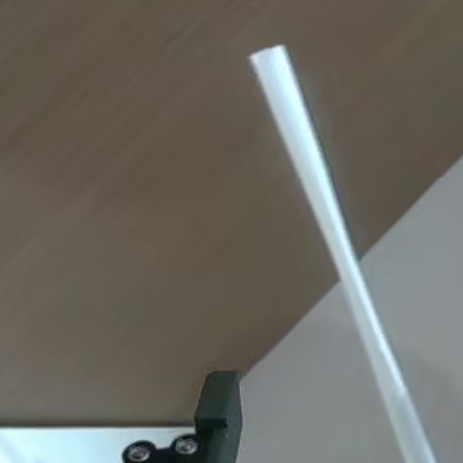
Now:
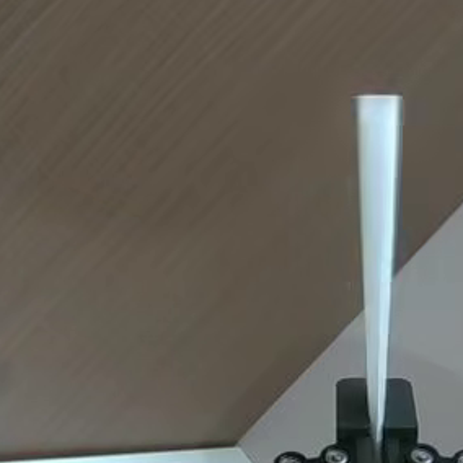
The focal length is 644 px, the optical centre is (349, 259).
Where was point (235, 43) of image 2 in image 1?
[211, 19]
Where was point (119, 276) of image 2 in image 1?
[91, 246]
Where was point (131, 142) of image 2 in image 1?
[107, 111]
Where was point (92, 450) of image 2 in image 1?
[56, 424]
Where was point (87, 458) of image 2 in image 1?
[52, 432]
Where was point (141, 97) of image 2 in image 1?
[118, 67]
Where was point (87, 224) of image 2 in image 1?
[61, 191]
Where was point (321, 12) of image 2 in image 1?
out of view
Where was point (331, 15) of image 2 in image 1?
out of view
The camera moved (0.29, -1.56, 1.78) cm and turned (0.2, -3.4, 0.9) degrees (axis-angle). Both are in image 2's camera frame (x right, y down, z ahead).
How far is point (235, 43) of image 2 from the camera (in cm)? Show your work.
Same point in image 1: (211, 19)
Lens distortion: small
Without the rotation = (211, 19) rotated by (-0.2, 3.4, -0.9) degrees = (247, 26)
Shift in y = 26 − 43 = -17 px
Pixels from centre = 26 − 259 = -233 px
Depth = (focal length × move down − pixels from centre × move ahead) ÷ shift = (644 × (-1.56) − (-233) × 1.78) ÷ (-17) = (-1004.64 − (-414.74)) ÷ (-17) = -589.9 ÷ (-17) = 34.7 cm
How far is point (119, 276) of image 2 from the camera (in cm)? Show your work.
Same point in image 1: (91, 246)
Lens distortion: small
Without the rotation = (91, 246) rotated by (-0.2, 3.4, -0.9) degrees = (134, 252)
Shift in y = 252 − 276 = -24 px
Pixels from centre = 252 − 259 = -7 px
Depth = (focal length × move down − pixels from centre × move ahead) ÷ shift = (644 × (-1.56) − (-7) × 1.78) ÷ (-24) = (-1004.64 − (-12.46)) ÷ (-24) = -992.18 ÷ (-24) = 41.3 cm
